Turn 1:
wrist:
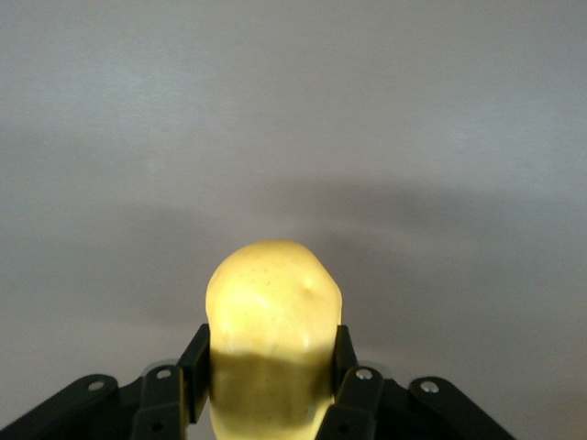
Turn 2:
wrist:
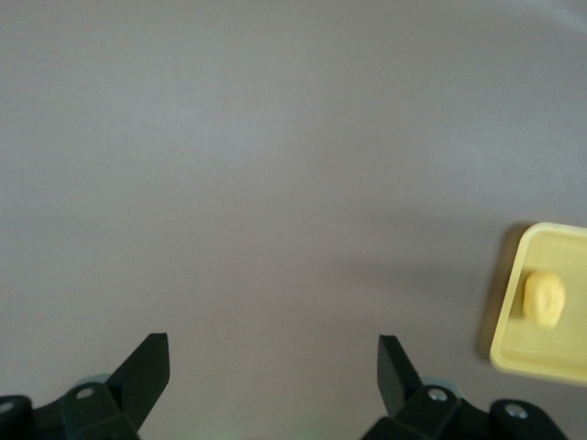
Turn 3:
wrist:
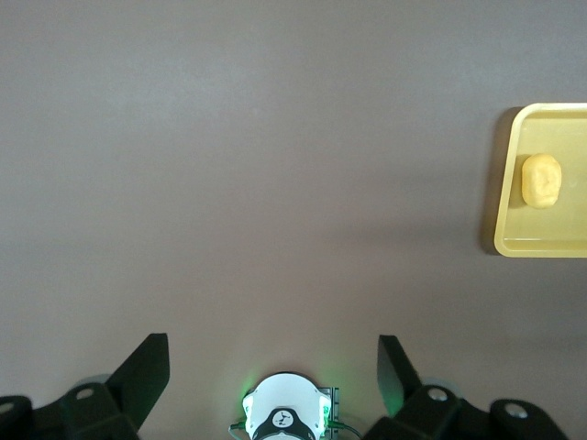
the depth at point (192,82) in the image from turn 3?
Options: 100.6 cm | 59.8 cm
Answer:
59.8 cm
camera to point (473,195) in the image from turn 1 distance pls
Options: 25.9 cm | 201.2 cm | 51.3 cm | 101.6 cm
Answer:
25.9 cm
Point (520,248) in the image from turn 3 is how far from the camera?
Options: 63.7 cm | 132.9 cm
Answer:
63.7 cm
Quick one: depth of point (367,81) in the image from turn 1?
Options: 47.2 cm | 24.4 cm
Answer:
24.4 cm
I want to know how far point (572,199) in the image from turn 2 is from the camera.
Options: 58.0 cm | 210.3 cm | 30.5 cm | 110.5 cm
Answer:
58.0 cm
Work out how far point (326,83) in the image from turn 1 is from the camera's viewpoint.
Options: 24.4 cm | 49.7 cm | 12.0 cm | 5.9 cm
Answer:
24.4 cm
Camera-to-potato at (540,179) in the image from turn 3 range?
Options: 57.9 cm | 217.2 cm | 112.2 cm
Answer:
57.9 cm
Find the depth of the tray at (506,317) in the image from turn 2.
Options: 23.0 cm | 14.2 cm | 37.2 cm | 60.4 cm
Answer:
60.4 cm
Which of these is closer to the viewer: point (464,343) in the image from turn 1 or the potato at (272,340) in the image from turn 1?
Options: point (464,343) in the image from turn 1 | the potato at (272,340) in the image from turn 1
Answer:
the potato at (272,340) in the image from turn 1
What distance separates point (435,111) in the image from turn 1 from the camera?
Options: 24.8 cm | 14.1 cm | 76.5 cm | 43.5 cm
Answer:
24.8 cm
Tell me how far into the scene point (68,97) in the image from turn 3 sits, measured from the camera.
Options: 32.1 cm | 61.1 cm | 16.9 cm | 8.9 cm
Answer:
61.1 cm
